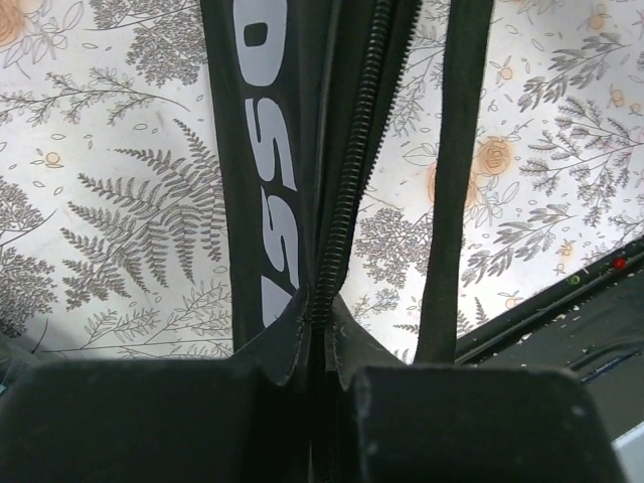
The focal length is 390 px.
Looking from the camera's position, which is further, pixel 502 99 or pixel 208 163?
pixel 502 99

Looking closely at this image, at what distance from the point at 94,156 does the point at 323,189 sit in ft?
0.70

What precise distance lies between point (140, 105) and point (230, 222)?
0.321 ft

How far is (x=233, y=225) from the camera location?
0.27m

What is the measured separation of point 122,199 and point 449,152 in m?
0.23

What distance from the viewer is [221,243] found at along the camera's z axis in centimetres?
27.1

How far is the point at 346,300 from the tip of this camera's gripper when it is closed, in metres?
0.14

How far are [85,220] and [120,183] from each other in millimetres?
33

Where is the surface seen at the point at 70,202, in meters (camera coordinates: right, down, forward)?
(-0.166, -0.028, 0.255)

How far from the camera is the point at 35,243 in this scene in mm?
252

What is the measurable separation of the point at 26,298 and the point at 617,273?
449 millimetres

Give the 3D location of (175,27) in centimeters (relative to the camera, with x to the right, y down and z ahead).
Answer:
(-9.9, -14.6, 26.0)

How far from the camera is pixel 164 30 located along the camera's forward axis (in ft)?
0.85

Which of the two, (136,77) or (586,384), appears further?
(586,384)

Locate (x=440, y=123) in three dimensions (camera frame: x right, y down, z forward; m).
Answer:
(0.087, -0.091, 0.291)

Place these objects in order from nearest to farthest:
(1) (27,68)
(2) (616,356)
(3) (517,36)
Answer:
(1) (27,68), (3) (517,36), (2) (616,356)

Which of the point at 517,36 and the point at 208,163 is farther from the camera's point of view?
the point at 517,36

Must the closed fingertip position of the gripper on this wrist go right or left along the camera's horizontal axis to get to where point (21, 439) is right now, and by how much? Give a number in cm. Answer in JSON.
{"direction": "left", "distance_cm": 2.1}

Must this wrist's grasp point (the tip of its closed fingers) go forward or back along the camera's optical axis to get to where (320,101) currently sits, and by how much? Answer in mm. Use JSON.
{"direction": "back", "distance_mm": 45}

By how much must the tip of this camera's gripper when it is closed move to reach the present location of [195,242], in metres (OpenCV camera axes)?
(-0.085, -0.022, 0.119)

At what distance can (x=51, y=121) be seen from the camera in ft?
0.82

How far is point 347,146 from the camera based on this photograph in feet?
0.34

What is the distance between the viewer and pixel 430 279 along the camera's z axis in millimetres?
299

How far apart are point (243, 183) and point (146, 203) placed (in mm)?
66

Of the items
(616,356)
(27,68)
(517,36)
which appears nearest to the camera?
(27,68)

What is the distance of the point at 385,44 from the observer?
0.10 m

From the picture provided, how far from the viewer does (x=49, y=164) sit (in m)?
0.25
